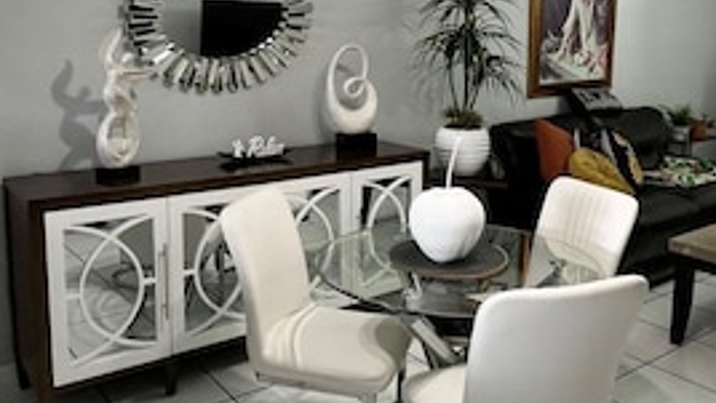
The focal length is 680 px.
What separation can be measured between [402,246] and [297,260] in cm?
36

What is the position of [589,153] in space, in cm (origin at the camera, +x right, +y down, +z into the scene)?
(127, -28, 366)

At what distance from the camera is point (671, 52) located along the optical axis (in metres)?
5.06

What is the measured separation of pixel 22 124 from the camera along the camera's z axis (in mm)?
2567

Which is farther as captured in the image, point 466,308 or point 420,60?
point 420,60

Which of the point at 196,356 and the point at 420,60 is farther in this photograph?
the point at 420,60

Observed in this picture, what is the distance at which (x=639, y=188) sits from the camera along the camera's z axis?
156 inches

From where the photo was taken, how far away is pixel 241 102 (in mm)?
3063

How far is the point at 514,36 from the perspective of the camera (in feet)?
13.3

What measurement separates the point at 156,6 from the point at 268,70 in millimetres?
579

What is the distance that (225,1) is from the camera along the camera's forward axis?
2.87 meters

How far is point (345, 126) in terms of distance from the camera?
310 cm

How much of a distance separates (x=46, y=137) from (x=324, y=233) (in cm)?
116

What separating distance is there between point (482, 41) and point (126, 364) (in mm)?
2493

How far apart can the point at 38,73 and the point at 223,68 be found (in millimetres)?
738

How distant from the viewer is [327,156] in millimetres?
3062

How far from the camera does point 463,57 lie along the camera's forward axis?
3.64 m

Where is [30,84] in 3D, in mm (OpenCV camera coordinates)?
(-1228, -455, 2548)

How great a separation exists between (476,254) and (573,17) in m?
2.73

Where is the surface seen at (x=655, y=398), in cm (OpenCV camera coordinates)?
(118, 76, 273)

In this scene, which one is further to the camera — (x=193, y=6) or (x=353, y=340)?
(x=193, y=6)

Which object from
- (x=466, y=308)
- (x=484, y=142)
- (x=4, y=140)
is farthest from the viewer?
(x=484, y=142)

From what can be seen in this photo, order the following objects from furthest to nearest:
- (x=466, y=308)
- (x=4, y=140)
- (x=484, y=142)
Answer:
(x=484, y=142)
(x=4, y=140)
(x=466, y=308)
